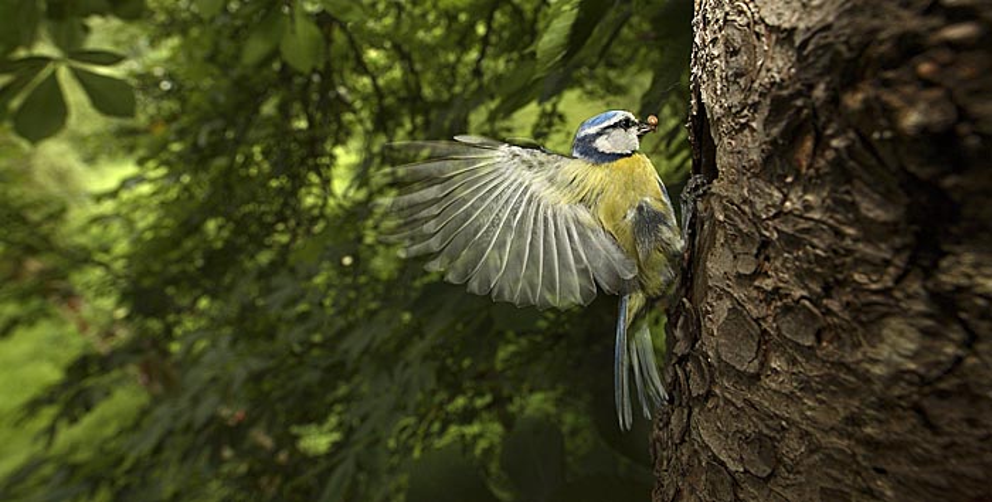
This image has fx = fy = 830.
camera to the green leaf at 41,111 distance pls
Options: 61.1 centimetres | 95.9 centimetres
95.9 centimetres
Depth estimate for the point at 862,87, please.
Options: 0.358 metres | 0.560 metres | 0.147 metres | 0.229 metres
0.358 metres
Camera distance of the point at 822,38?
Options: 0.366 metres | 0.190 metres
0.366 metres
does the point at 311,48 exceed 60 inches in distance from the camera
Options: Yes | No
No
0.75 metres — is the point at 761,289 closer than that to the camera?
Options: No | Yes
Yes
